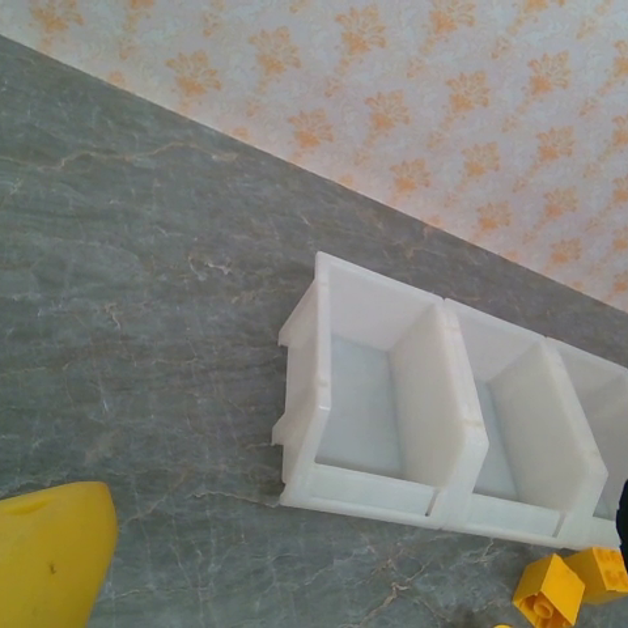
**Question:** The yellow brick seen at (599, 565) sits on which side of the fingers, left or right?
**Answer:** right

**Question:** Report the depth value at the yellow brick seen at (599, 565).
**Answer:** approx. 395 millimeters

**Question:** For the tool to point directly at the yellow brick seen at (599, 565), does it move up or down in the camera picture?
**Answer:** down

